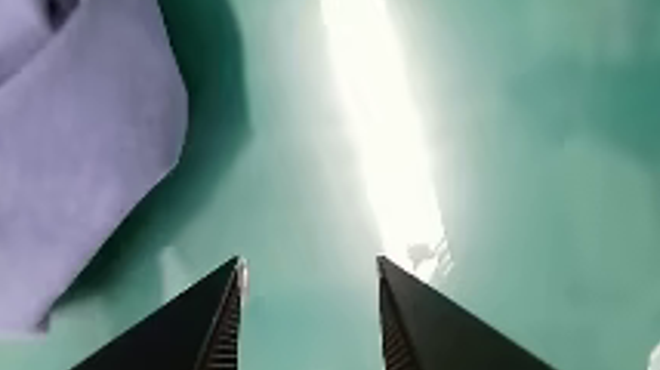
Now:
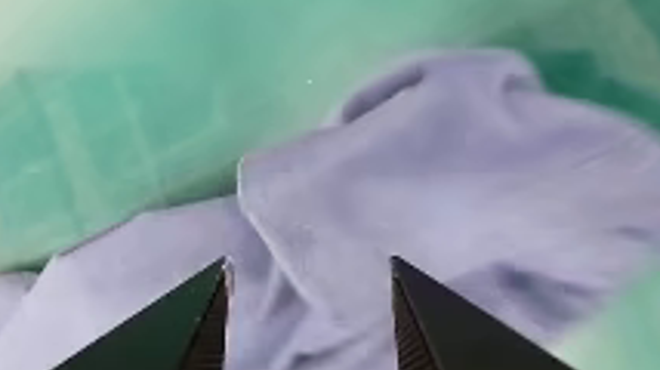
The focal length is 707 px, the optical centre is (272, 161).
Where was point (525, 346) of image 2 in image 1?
on the gripper
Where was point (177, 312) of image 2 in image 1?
on the gripper
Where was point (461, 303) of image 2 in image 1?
on the gripper
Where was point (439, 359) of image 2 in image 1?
on the gripper
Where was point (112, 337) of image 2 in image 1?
on the gripper
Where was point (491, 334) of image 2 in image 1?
on the gripper
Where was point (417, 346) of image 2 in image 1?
on the gripper
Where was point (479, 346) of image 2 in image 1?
on the gripper
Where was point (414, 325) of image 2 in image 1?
on the gripper
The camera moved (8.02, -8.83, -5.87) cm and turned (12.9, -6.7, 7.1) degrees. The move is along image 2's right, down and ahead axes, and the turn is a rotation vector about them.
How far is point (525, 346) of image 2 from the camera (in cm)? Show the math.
In image 1: it moves with the camera, so can't triangulate
Estimated depth ≈ 13.8 cm
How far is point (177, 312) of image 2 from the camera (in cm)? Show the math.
In image 1: it moves with the camera, so can't triangulate
Estimated depth ≈ 15.8 cm
